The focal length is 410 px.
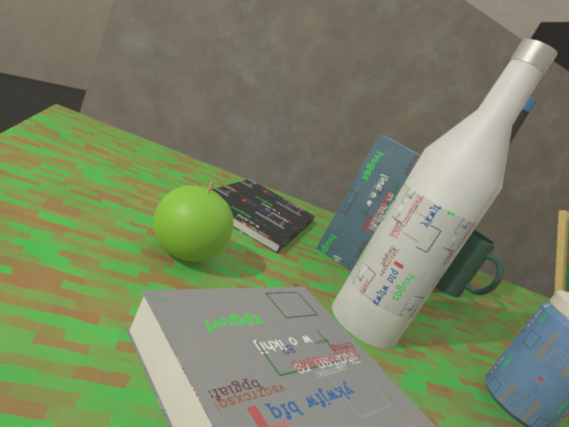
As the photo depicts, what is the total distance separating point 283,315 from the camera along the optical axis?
31.0cm

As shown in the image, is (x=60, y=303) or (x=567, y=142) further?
(x=567, y=142)

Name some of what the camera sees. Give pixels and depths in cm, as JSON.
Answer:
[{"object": "book", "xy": [264, 213], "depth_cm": 56.0}, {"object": "bottle", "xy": [437, 208], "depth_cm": 35.5}]

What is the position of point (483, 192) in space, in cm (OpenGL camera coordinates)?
(16.9, 1.8, -34.8)

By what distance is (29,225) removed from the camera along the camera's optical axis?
0.323 meters

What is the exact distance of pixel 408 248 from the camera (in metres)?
0.369

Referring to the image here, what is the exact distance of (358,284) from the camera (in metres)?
0.400

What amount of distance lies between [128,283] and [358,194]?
31.8cm

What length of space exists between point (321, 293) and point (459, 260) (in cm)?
29.3

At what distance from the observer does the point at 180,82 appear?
2.853 feet

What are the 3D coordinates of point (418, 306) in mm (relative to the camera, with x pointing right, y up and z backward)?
(129, -89, -393)

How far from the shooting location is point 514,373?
397mm

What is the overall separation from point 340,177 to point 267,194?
424 millimetres

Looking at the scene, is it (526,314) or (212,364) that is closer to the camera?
(212,364)

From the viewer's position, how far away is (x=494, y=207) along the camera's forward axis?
3.799 feet

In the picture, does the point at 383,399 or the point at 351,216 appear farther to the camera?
the point at 351,216

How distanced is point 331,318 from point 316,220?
35.7cm

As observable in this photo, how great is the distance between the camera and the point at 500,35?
955 millimetres
